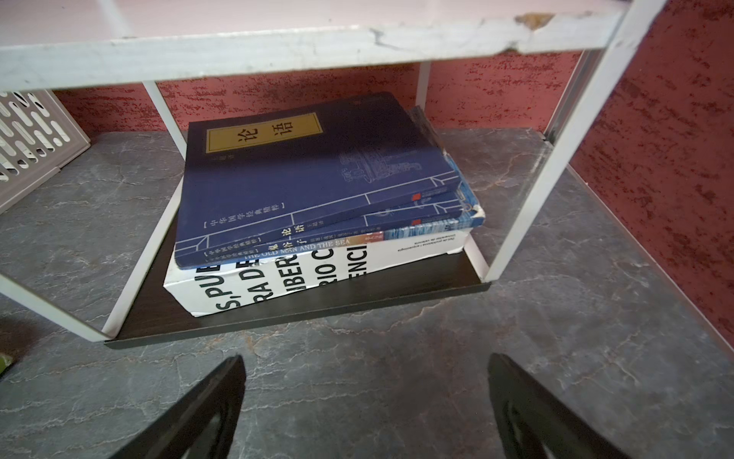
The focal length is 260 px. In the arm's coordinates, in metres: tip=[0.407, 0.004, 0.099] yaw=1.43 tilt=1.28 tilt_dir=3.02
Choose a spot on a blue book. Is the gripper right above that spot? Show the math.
Blue book: at (286, 173)
Going straight down, the gripper lands at: (369, 428)
Gap right in the picture ~ -0.057 m
Gap up in the picture ~ 0.123 m
Picture right, in the arm's axes = (cos(yaw), sin(yaw)) = (cos(1.43), sin(1.43)) = (0.140, 0.990)
Picture up, in the arm's axes = (-sin(yaw), cos(yaw)) = (-0.990, 0.140)
Move = gap right * picture right + gap up * picture up = -0.057 * (0.140, 0.990) + 0.123 * (-0.990, 0.140) = (-0.130, -0.039) m
Goal = tip + move = (0.407, 0.004) + (-0.130, -0.039) = (0.277, -0.035) m
Length of the move = sqrt((-0.130)**2 + (-0.039)**2) = 0.136 m
Lined up (within 0.02 m)? 0.136 >= 0.02, so no
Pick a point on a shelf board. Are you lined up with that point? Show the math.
Shelf board: at (136, 40)
Going straight down, the gripper lands at: (369, 428)
Gap right in the picture ~ -0.064 m
Gap up in the picture ~ 0.055 m
Picture right, in the arm's axes = (cos(yaw), sin(yaw)) = (cos(1.43), sin(1.43)) = (0.140, 0.990)
Picture up, in the arm's axes = (-sin(yaw), cos(yaw)) = (-0.990, 0.140)
Move = gap right * picture right + gap up * picture up = -0.064 * (0.140, 0.990) + 0.055 * (-0.990, 0.140) = (-0.063, -0.056) m
Goal = tip + move = (0.407, 0.004) + (-0.063, -0.056) = (0.344, -0.052) m
Length of the move = sqrt((-0.063)**2 + (-0.056)**2) = 0.084 m
Lined up (within 0.02 m)? 0.084 >= 0.02, so no
